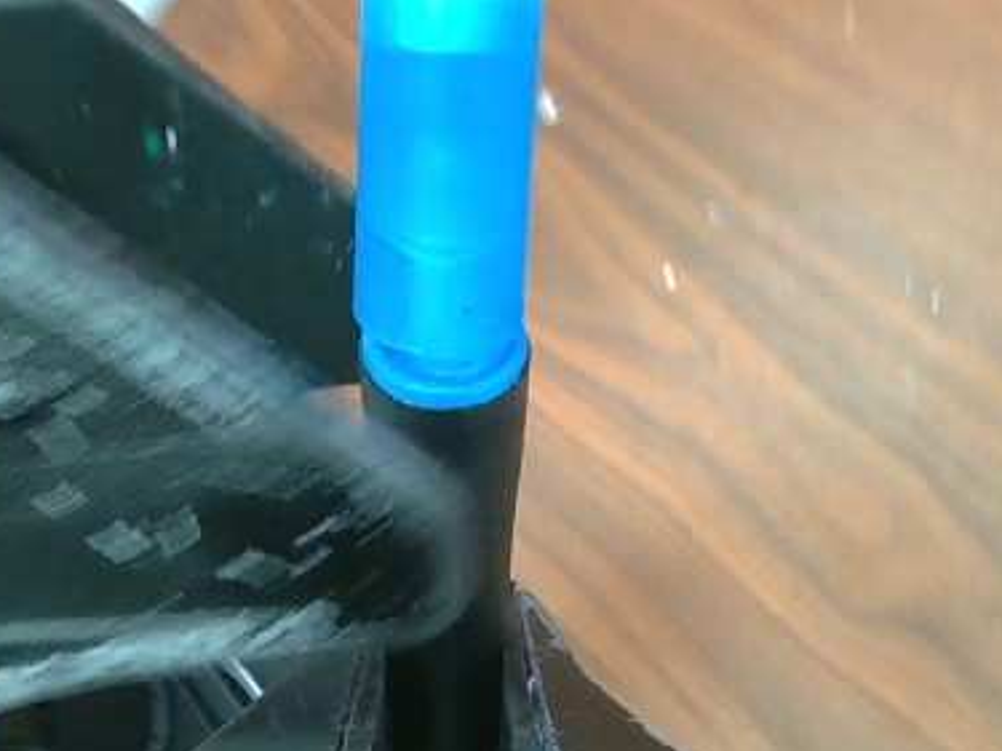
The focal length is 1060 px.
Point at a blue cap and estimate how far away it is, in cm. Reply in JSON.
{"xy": [450, 33], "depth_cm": 7.6}
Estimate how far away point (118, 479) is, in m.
0.073
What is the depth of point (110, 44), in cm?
11.5
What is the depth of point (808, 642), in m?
0.325
